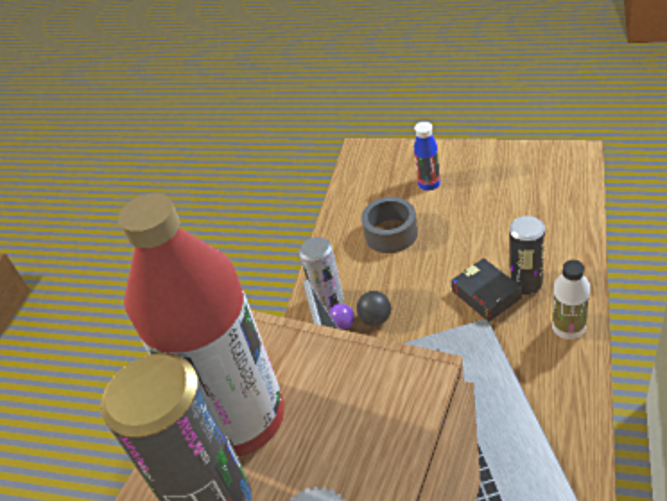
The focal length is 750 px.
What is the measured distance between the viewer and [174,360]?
41.9 cm

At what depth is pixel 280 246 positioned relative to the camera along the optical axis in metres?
2.715

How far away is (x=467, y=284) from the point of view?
1.217 meters

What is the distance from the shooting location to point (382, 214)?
1385 millimetres

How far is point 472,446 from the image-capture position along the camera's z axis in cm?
58.4

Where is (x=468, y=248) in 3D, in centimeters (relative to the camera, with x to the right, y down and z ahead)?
(23.8, -0.3, 131.3)

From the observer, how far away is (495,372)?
3.651 ft

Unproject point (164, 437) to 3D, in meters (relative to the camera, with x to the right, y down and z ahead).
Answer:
(-0.089, 0.098, 0.398)

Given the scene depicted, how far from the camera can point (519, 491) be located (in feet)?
3.220

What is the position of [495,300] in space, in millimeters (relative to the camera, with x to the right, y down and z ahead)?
(257, 80, 1184)

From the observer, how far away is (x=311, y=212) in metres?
2.818

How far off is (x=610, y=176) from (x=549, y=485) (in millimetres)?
1938

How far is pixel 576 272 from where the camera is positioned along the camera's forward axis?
1.061 metres
